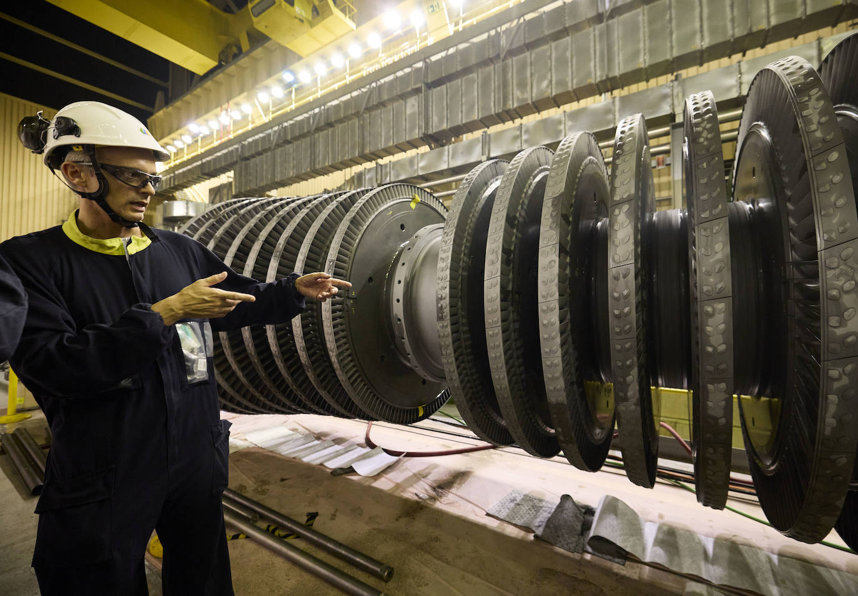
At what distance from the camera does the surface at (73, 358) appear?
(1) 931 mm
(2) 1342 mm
1
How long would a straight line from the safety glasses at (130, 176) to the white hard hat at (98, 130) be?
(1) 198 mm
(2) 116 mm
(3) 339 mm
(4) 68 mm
2
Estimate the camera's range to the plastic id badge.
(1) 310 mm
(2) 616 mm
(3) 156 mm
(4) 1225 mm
4
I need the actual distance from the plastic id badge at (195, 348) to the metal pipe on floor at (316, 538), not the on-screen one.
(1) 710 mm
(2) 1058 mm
1
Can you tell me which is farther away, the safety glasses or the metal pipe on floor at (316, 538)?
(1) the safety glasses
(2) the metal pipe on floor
2
